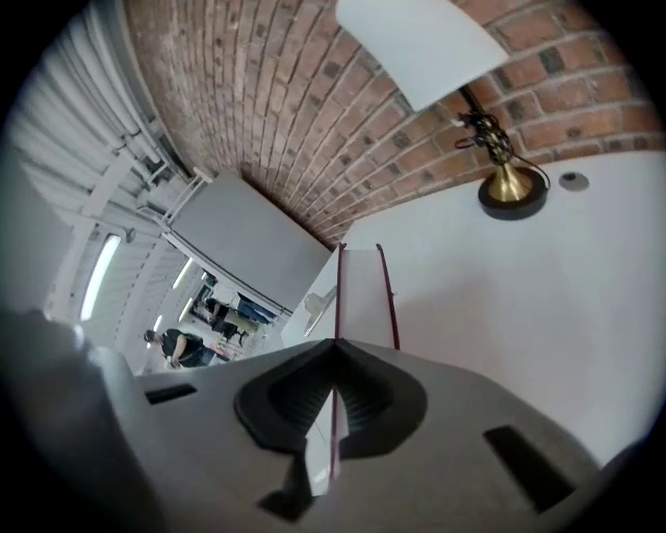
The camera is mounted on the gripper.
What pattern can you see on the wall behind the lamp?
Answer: Reddish brickwork
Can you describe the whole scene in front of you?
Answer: My gripper is at a book with dark red covers standing on a white table. A lamp with a white shade and a brass and black base stands on the table, next to a wall. In the background there are people in a bright room with strip lights and a curved, pale ceiling.
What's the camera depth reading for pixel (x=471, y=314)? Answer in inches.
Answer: 6.6 inches
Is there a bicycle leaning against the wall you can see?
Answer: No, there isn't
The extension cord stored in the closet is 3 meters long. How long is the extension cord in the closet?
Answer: The extension cord in the closet is 3 meters long.
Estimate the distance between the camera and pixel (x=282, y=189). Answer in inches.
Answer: 33.0 inches
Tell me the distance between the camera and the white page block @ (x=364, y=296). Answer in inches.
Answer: 5.2 inches
